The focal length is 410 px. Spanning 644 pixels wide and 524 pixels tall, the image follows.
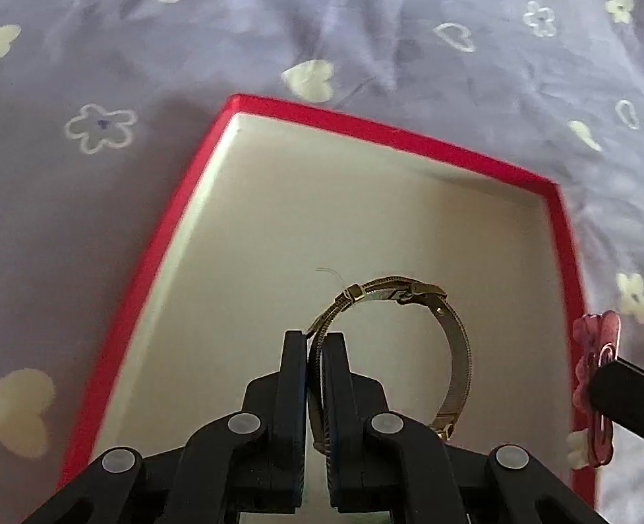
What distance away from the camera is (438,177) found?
239 millimetres

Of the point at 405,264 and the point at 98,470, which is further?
the point at 405,264

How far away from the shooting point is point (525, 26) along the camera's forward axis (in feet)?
1.092

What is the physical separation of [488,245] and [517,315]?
0.147ft

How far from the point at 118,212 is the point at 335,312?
0.394 ft

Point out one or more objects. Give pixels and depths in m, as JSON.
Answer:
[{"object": "gold-toned watch", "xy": [453, 334], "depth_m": 0.132}, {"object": "red-rimmed box", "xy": [225, 123], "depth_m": 0.212}]

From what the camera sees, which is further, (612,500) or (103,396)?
(612,500)

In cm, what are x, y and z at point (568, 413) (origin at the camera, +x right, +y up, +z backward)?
(12.4, -7.7, -16.7)

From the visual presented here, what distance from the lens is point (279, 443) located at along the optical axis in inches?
2.96

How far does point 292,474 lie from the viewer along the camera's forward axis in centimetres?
6.9

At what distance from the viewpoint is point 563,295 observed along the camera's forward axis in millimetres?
200

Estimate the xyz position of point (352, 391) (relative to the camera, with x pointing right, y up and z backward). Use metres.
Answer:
(0.007, -0.030, -0.093)

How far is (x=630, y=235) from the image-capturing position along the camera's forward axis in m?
0.259

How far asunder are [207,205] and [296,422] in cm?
14.6

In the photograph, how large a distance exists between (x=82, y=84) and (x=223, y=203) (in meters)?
0.127

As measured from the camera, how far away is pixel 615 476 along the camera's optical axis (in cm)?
16.2

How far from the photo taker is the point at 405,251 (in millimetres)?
211

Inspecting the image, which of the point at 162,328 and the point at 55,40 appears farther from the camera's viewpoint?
the point at 55,40
